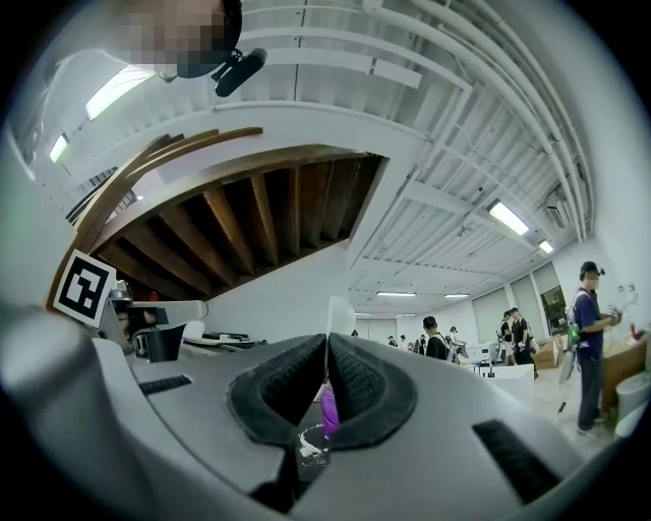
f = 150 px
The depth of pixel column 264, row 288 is 1684 mm.
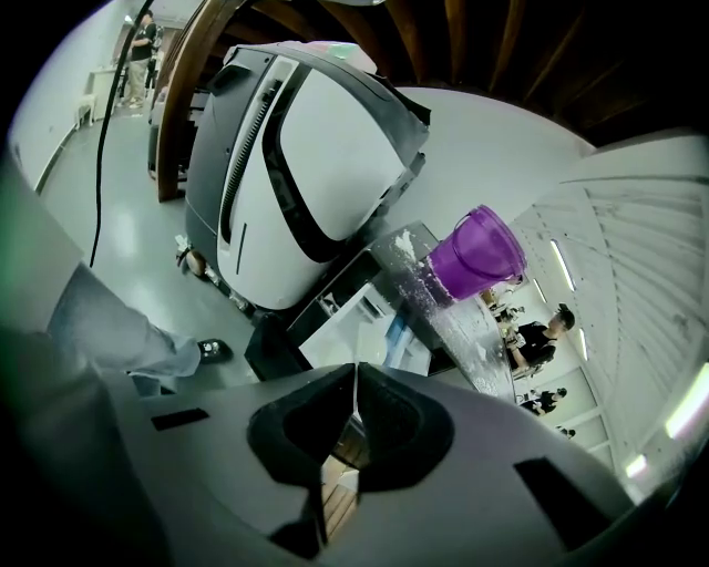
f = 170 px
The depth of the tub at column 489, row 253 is 258 mm.
